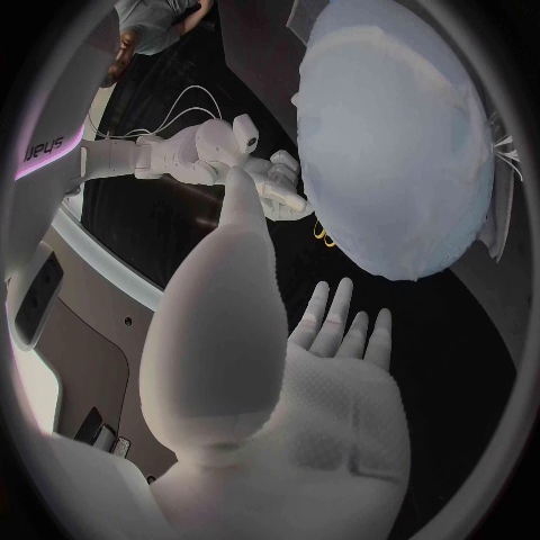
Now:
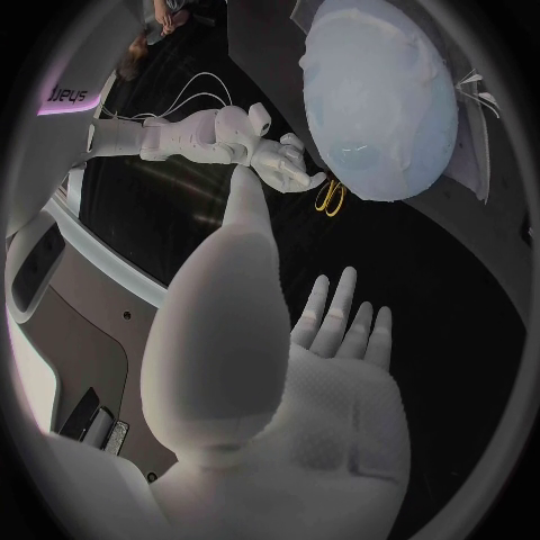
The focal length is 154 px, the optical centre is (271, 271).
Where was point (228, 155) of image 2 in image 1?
[210, 176]
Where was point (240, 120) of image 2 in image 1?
[223, 135]
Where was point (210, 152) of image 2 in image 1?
[192, 172]
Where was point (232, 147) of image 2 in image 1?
[214, 167]
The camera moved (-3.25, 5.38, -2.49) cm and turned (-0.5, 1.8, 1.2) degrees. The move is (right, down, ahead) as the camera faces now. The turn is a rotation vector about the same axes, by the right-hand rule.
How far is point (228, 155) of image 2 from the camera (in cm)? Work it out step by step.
Same point in image 1: (210, 176)
Lens distortion: too large to triangulate
Depth by eye ≈ 28.1 cm
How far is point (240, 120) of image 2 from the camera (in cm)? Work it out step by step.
Same point in image 1: (223, 135)
Lens distortion: too large to triangulate
Depth by eye ≈ 25.3 cm
